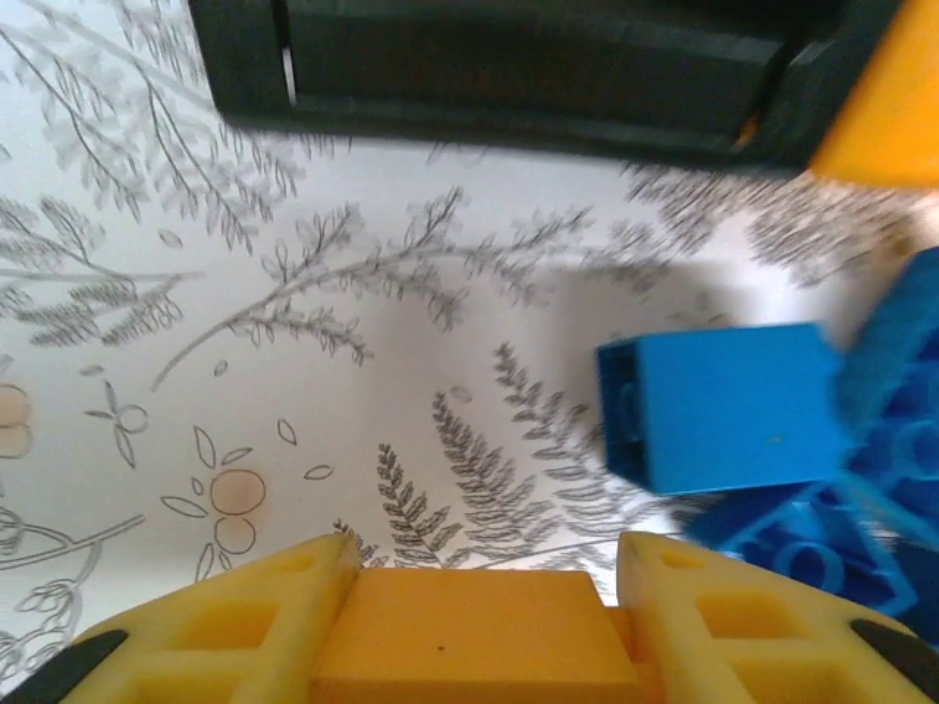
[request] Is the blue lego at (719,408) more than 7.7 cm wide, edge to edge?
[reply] No.
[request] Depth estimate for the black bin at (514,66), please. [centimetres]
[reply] 10.6 cm.
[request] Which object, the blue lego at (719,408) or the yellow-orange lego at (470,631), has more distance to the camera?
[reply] The blue lego.
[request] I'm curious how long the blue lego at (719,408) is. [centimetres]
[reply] 4.8 cm.
